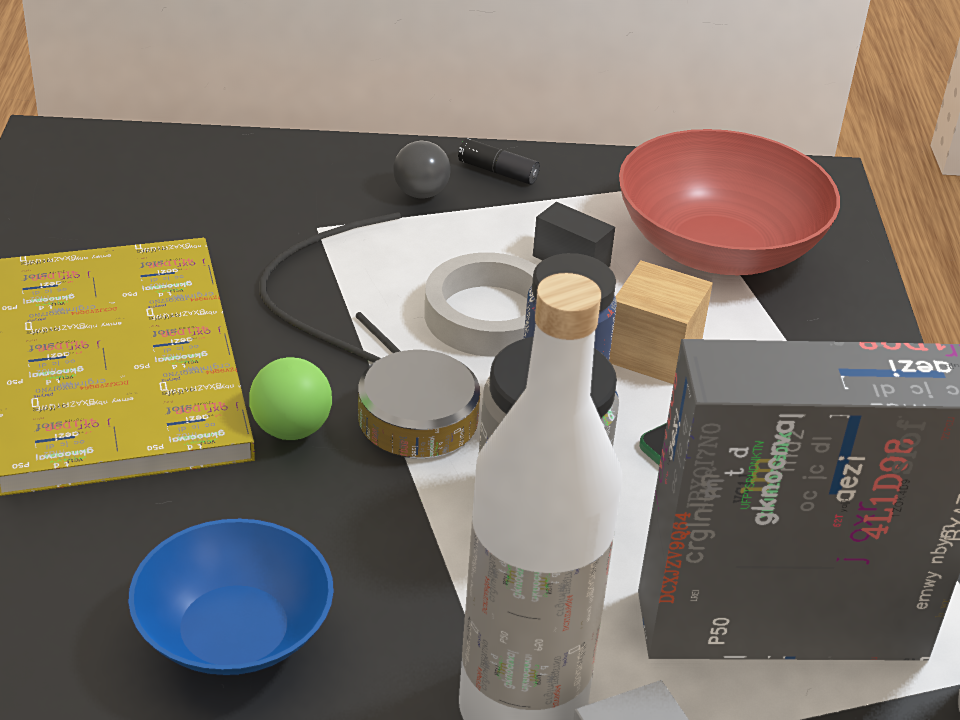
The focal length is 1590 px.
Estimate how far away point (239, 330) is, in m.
1.196
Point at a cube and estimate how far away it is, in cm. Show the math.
Position in the image: (657, 319)
Edges: (641, 373), (673, 270)
Apparent size = sqrt((673 - 641)**2 + (373 - 270)**2) = 108 px
Real size ~ 8.1 cm
Depth = focal length * real size / apparent size = 1590 * 8.1 / 108 = 119.2 cm
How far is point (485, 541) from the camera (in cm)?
82.2
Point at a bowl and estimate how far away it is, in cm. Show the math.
Position in the image: (231, 595)
Edges: (129, 597), (332, 597)
Apparent size = 332 - 129 = 203 px
Real size ~ 12.0 cm
Depth = focal length * real size / apparent size = 1590 * 12.0 / 203 = 94.0 cm
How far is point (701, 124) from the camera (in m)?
1.561
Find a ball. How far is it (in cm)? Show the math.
Position in the image: (290, 398)
Edges: (249, 399), (331, 399)
Apparent size = 331 - 249 = 82 px
Real size ~ 5.5 cm
Depth = focal length * real size / apparent size = 1590 * 5.5 / 82 = 106.6 cm
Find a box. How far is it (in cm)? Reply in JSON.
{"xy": [805, 502], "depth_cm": 88.8}
